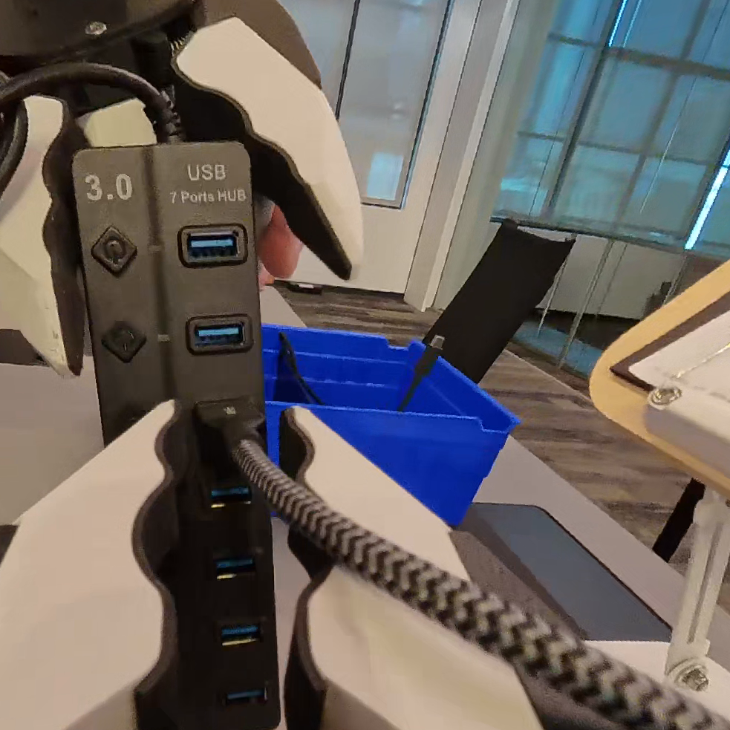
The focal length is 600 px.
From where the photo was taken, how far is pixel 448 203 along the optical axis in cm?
548.3

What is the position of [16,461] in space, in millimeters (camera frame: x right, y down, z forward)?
(-289, 78, 441)

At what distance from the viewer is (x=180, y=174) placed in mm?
143

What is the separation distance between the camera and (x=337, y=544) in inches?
3.47

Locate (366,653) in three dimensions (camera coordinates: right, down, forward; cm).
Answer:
(0.0, 3.6, 7.1)

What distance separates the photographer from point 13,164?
138 millimetres

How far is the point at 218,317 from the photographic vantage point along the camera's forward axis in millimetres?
147

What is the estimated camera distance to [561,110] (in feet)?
18.489

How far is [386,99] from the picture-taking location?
534.3 centimetres

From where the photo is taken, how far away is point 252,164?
0.166 m

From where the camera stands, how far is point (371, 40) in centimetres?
516.5

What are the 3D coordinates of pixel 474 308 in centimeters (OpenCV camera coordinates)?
(21.4, -10.4, 141.6)
